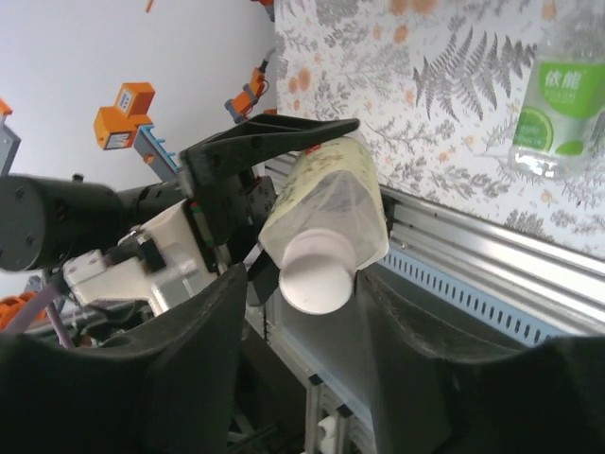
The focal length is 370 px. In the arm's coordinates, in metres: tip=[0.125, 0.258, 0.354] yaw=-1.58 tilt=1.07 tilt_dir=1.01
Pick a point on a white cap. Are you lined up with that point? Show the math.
White cap: at (317, 274)
Going straight down, the gripper lands at: (300, 273)
Gap right in the picture: about 0.007 m
Gap up in the picture: about 0.001 m
Picture right, in the arm's axes = (cos(yaw), sin(yaw)) = (cos(-1.58), sin(-1.58)) = (-0.009, -1.000)
Picture up, in the arm's axes = (-sin(yaw), cos(yaw)) = (1.000, -0.009)
Move = gap right * picture right + gap up * picture up = 0.007 * (-0.009, -1.000) + 0.001 * (1.000, -0.009) = (0.001, -0.007) m
Target = tip + move = (0.125, 0.258) + (0.001, -0.007) = (0.126, 0.251) m
Distance to move = sqrt(0.001^2 + (-0.007)^2) = 0.007 m
Lined up (within 0.02 m)? 0.007 < 0.02, so yes
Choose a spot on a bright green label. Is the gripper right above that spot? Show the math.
Bright green label: at (558, 103)
Going straight down, the gripper lands at: (300, 273)
Gap right in the picture: about -0.046 m, ignoring height (the point only appears right of the landing spot because of the viewpoint)
Gap up in the picture: about 0.053 m
Picture right, in the arm's axes = (cos(yaw), sin(yaw)) = (cos(-1.58), sin(-1.58)) = (-0.009, -1.000)
Picture up, in the arm's axes = (-sin(yaw), cos(yaw)) = (1.000, -0.009)
Move = gap right * picture right + gap up * picture up = -0.046 * (-0.009, -1.000) + 0.053 * (1.000, -0.009) = (0.053, 0.046) m
Target = tip + move = (0.125, 0.258) + (0.053, 0.046) = (0.178, 0.304) m
Distance to move = sqrt(0.053^2 + 0.046^2) = 0.070 m
Lined up (within 0.02 m)? 0.070 >= 0.02, so no
